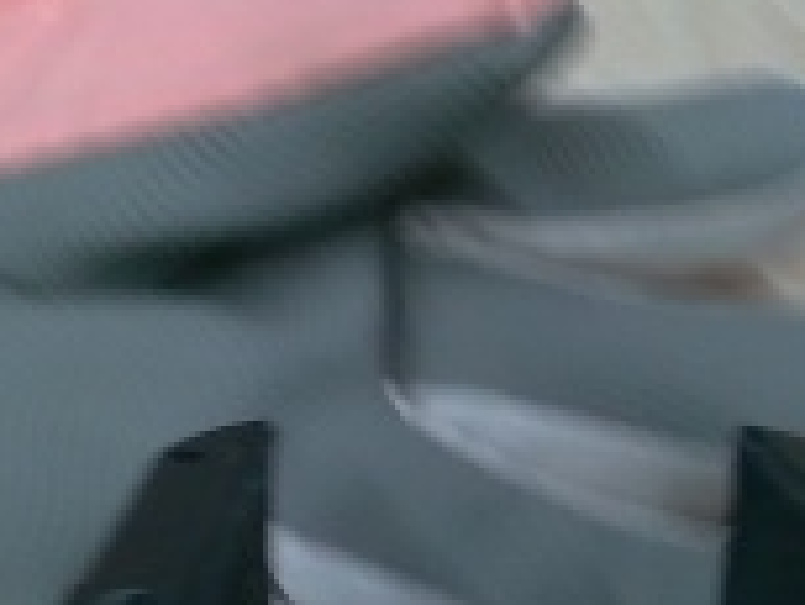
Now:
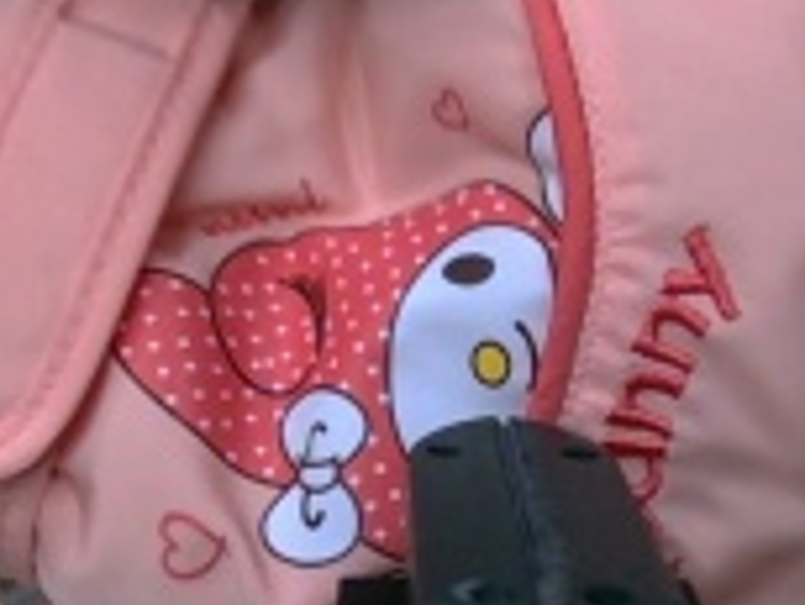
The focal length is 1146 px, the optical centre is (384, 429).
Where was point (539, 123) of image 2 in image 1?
moved
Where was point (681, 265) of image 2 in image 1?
moved
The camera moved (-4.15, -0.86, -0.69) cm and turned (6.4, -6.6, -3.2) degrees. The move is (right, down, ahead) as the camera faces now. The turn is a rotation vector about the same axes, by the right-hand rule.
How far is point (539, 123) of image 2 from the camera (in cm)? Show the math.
Match in image 1: it moved, so can't triangulate
Depth: about 11.6 cm
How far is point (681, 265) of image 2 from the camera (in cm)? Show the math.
Match in image 1: it moved, so can't triangulate
Depth: about 11.0 cm
